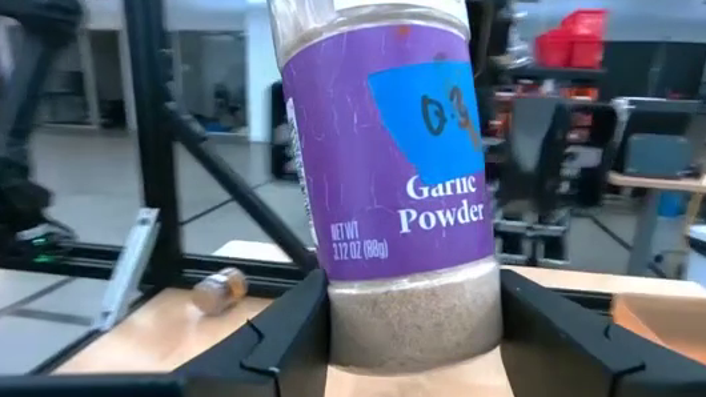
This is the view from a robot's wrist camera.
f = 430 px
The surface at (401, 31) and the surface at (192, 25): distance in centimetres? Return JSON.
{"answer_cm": 554.7}

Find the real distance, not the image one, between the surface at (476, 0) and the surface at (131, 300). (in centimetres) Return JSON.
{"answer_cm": 49.2}

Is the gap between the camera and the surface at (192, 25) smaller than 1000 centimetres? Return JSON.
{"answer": true}

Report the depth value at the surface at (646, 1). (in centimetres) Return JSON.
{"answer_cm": 408.3}

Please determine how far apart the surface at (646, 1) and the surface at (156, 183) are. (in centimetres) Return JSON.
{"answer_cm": 508.1}

